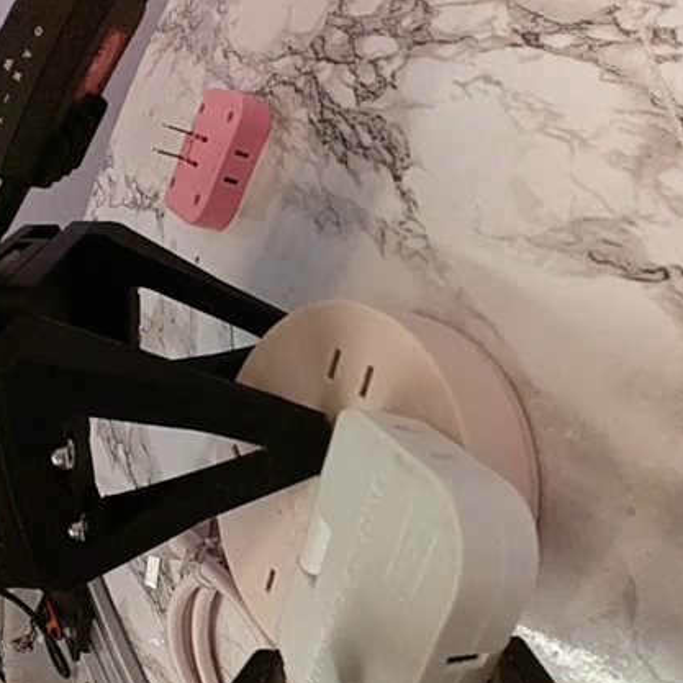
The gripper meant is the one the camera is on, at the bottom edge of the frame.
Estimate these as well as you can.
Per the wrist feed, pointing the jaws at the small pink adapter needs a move up.
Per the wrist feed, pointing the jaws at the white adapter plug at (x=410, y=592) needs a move up.
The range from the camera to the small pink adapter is twenty-three centimetres.
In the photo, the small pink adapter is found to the left of the gripper.
